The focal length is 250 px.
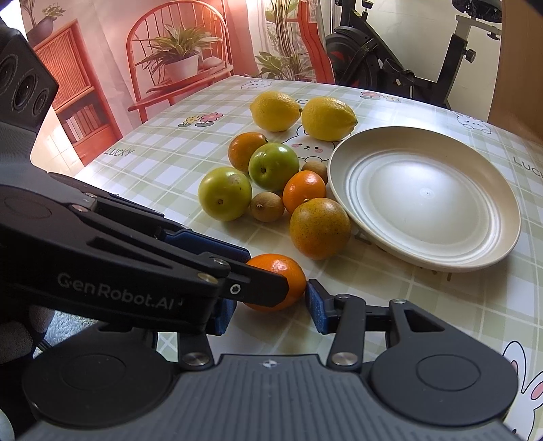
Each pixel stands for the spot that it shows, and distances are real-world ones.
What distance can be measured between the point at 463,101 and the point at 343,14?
717mm

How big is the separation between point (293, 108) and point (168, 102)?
731 millimetres

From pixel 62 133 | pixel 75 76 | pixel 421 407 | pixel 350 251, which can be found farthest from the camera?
pixel 62 133

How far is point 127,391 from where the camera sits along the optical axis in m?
0.040

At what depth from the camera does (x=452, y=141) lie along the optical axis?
8.60 inches

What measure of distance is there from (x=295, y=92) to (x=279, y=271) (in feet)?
1.336

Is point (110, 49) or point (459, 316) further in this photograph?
point (110, 49)

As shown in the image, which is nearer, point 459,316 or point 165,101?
point 459,316

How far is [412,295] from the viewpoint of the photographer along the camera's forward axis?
5.71 inches

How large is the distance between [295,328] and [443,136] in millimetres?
256

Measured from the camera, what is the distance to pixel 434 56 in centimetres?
84.3

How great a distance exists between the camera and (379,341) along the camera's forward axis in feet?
0.416

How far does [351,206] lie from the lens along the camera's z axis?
198 millimetres

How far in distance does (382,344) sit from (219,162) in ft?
0.824

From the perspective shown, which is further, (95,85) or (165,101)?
(165,101)

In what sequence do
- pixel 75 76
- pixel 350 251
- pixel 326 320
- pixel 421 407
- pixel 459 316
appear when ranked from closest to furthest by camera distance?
pixel 421 407, pixel 326 320, pixel 459 316, pixel 350 251, pixel 75 76

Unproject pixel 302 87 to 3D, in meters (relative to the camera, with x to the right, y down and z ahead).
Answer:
(0.066, -0.272, 0.452)

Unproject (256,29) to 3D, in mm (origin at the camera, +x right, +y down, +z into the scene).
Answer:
(-53, -808, 825)

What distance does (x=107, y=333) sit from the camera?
0.203 feet

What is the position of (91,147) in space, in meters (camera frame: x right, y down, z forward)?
(-0.659, -0.285, 0.740)

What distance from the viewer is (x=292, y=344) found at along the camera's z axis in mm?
138

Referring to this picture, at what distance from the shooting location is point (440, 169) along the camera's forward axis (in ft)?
0.726

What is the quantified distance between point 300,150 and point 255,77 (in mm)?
867
